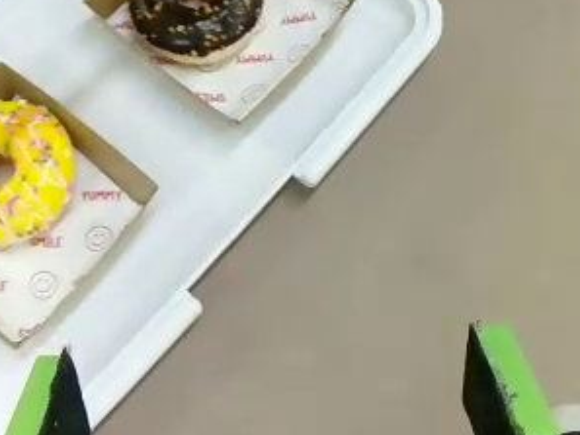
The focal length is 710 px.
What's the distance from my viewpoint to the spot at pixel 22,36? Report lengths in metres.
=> The depth is 0.468 m.
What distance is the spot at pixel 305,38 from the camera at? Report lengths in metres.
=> Looks like 0.483 m.
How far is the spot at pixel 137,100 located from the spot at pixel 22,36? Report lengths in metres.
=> About 0.102 m, straight-line.
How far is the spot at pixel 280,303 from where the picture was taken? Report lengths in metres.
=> The depth is 0.438 m.
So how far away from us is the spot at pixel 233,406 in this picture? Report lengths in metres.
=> The depth is 0.416 m.
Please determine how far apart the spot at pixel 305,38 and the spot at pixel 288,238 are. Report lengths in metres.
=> I get 0.143 m.
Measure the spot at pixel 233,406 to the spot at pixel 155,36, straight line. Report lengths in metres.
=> Around 0.243 m.
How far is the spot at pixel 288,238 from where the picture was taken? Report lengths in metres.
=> Looks like 0.450 m.
